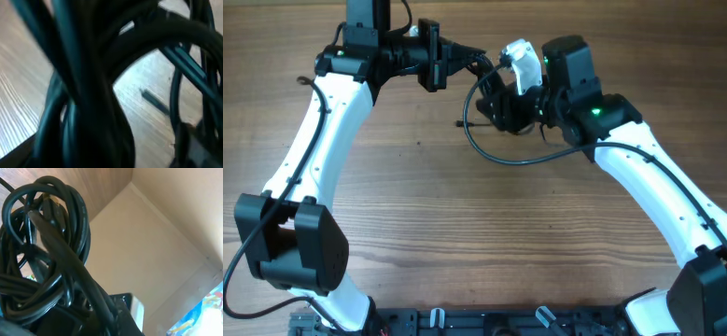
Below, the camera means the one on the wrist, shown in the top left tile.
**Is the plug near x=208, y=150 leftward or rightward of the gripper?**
right

